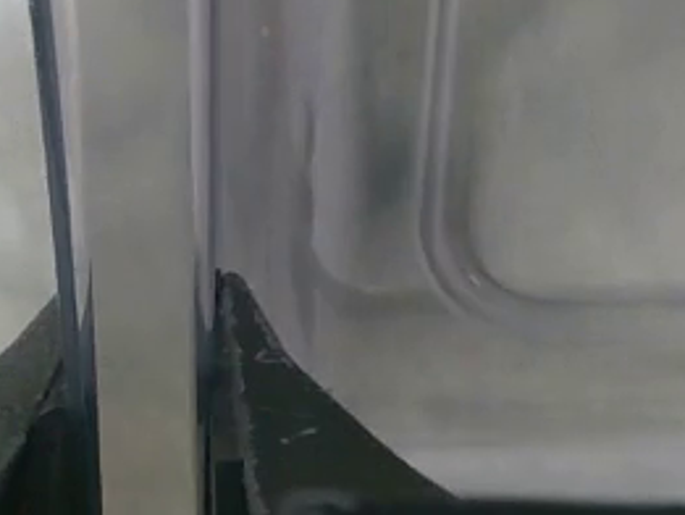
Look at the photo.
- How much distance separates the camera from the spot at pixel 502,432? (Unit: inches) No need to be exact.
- Roughly 9 inches.
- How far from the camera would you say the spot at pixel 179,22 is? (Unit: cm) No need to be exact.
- 17 centimetres, roughly.
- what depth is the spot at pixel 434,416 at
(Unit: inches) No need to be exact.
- I'd estimate 9 inches.
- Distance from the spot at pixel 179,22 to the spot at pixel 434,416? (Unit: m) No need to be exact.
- About 0.10 metres, straight-line.
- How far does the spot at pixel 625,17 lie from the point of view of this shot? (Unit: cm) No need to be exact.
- 19 centimetres, roughly.
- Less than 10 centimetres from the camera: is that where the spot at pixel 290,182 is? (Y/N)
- N
